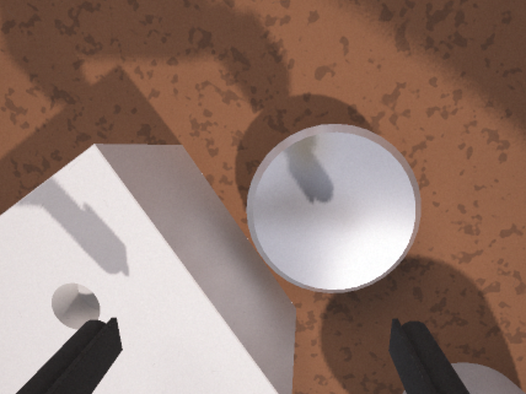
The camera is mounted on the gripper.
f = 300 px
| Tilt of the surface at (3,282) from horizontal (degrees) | 0 |
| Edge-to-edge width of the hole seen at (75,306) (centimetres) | 1.9 |
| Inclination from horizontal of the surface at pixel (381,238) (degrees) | 0 |
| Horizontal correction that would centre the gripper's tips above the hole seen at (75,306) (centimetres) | 7.3 |
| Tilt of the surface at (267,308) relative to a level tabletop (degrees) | 90 |
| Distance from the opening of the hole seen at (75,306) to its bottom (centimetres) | 1.4 |
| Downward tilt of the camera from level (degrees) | 78 |
